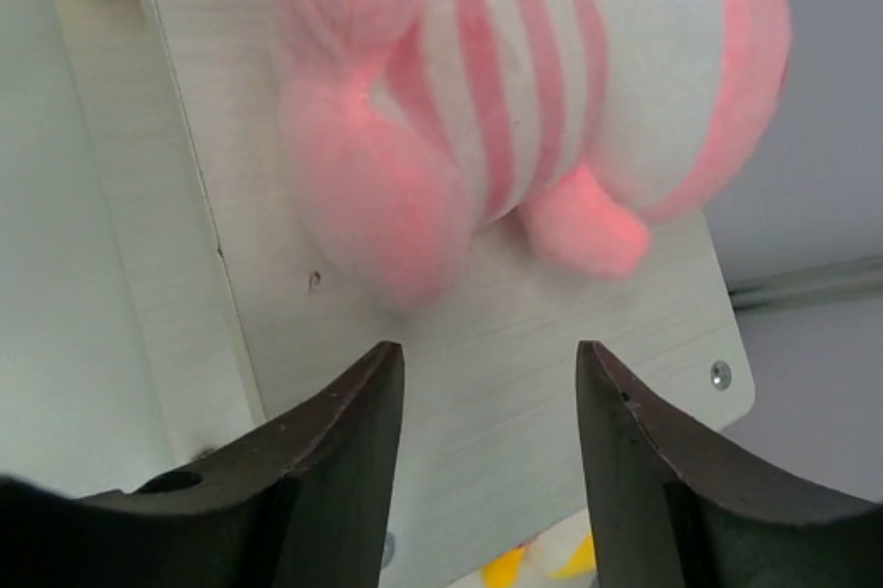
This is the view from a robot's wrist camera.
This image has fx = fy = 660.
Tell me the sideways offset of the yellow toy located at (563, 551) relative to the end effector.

right by 2.0 in

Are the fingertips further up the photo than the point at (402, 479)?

yes

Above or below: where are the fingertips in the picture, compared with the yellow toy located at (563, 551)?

above

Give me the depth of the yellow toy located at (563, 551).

20.7 in

